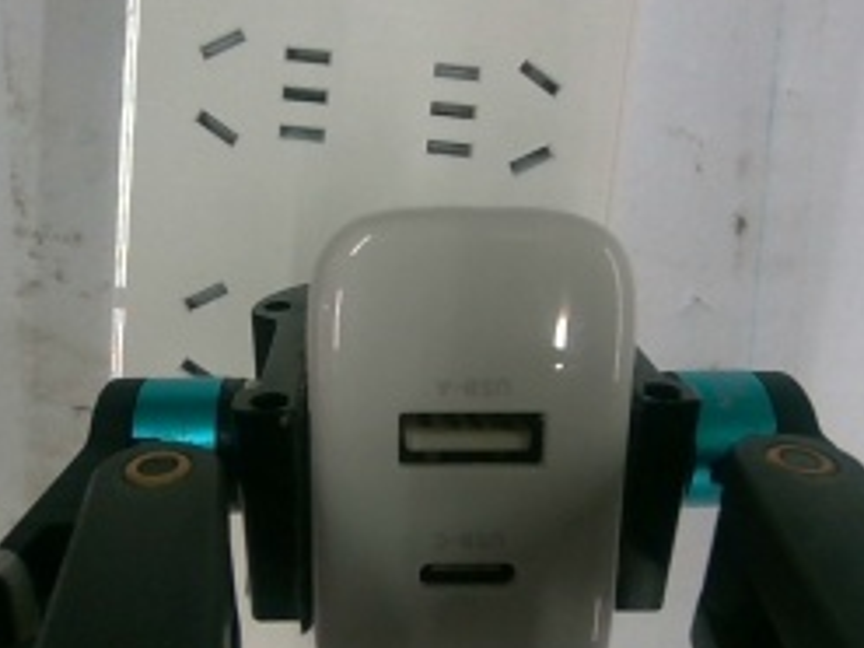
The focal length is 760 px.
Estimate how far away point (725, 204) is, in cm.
16.4
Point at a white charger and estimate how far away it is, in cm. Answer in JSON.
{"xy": [470, 478], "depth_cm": 7.6}
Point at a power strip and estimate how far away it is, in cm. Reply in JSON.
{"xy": [376, 110], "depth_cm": 12.9}
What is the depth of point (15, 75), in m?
0.154
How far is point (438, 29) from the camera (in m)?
0.128
